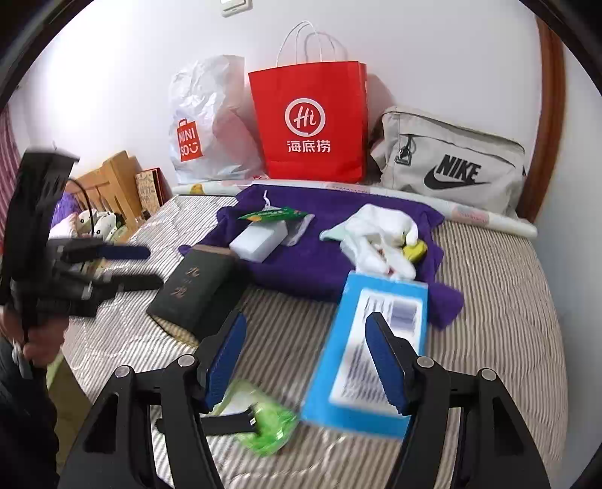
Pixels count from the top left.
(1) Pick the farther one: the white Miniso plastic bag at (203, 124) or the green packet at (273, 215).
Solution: white Miniso plastic bag
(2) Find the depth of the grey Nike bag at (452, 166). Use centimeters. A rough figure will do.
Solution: 35
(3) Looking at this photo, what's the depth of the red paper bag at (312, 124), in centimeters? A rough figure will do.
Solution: 41
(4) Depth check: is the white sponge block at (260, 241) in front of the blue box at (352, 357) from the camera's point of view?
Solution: No
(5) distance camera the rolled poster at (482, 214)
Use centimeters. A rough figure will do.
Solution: 34
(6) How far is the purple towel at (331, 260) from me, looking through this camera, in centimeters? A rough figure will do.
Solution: 33
